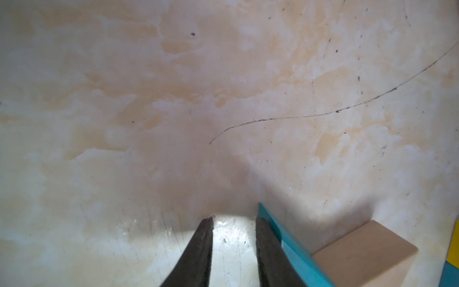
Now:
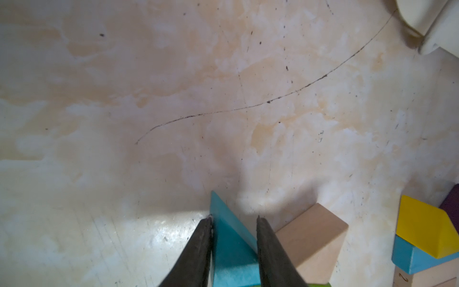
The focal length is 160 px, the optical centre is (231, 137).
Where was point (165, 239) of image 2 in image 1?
[224, 240]
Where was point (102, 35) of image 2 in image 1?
[193, 34]
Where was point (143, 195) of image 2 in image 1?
[210, 194]
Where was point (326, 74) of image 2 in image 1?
[396, 87]
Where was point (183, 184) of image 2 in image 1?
[247, 187]
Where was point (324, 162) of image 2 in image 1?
[383, 178]
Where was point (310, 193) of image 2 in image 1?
[366, 208]
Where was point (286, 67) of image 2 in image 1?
[358, 77]
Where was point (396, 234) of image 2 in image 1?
[447, 261]
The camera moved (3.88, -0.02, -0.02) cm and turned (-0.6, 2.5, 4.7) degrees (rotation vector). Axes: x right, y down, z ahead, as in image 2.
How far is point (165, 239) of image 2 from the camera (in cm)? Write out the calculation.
In image 1: (224, 240)
Lens distortion: small, but non-square pixels can throw off triangulation
Depth: about 10.4 cm
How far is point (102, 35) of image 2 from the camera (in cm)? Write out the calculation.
In image 1: (193, 34)
Lens distortion: small, but non-square pixels can throw off triangulation
Depth: about 8.2 cm
